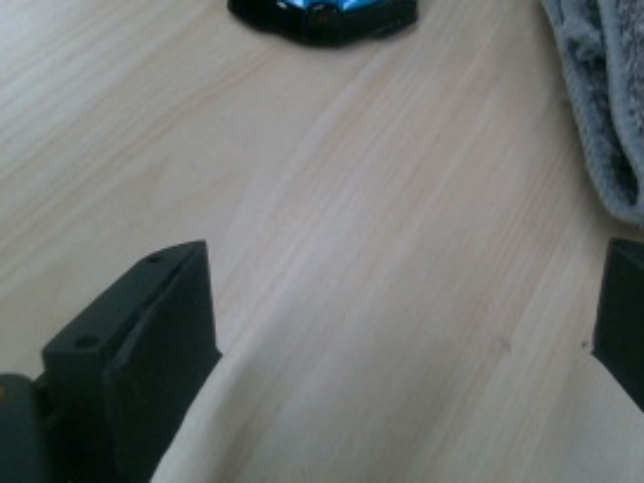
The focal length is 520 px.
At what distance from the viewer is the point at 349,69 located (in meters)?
0.176

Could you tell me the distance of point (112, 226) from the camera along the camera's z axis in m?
0.147

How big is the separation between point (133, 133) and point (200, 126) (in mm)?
20

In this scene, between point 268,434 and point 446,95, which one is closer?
point 268,434

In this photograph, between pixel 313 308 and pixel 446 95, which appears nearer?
pixel 313 308

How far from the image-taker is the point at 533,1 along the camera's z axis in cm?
19.8

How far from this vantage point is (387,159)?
16.1cm

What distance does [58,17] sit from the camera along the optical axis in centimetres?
18.0

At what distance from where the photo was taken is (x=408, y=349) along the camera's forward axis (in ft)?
0.444

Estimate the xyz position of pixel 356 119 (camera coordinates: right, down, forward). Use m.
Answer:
(0.011, -0.040, 0.167)

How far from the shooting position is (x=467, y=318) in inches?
5.51

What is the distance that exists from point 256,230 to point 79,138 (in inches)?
2.45

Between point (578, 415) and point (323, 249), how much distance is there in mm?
81

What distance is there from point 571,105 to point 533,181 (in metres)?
0.027

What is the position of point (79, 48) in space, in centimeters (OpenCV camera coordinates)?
(-8.0, -6.4, 17.4)

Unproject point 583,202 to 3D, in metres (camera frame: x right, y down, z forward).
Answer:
(0.084, -0.012, 0.159)

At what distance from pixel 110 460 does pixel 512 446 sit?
99 millimetres

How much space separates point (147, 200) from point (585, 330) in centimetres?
13.0

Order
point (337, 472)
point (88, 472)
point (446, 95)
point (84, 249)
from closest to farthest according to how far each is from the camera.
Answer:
point (88, 472) → point (337, 472) → point (84, 249) → point (446, 95)

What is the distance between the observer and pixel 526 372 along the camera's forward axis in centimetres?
13.4

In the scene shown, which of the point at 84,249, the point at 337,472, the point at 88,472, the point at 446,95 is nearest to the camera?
the point at 88,472

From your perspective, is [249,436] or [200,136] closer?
[249,436]

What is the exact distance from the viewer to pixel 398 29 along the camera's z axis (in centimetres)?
18.6
